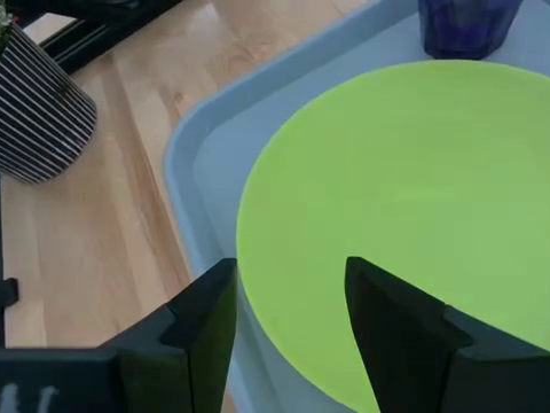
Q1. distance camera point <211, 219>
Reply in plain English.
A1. Close to 11.9 inches.

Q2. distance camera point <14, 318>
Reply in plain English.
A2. Close to 12.8 inches.

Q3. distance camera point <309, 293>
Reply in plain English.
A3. Close to 9.6 inches.

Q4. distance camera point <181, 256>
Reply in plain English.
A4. Close to 11.7 inches.

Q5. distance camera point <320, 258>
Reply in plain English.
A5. Close to 10.0 inches.

